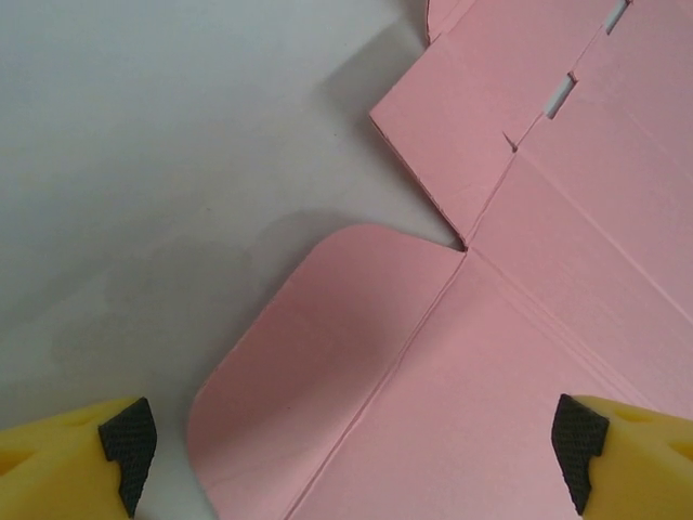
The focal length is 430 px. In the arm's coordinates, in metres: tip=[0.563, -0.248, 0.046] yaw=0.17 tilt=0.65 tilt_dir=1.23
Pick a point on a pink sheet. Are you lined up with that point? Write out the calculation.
Pink sheet: pixel (391, 390)
Going straight down, the gripper lands at: (327, 399)
Offset right in the image: about 0.018 m
Offset up in the image: about 0.001 m
Image right, in the arm's axes = (cos(yaw), sin(yaw)) = (cos(0.17), sin(0.17)) = (0.986, 0.169)
Image up, in the arm's axes = (-sin(yaw), cos(yaw)) = (-0.169, 0.986)
Move = offset right * image right + offset up * image up = 0.018 * (0.986, 0.169) + 0.001 * (-0.169, 0.986) = (0.018, 0.004) m
New position = tip + move = (0.563, -0.248) + (0.018, 0.004) = (0.581, -0.244) m
Length of the move = sqrt(0.018^2 + 0.004^2) = 0.018 m
Lined up (within 0.02 m)? 0.018 < 0.02, so yes
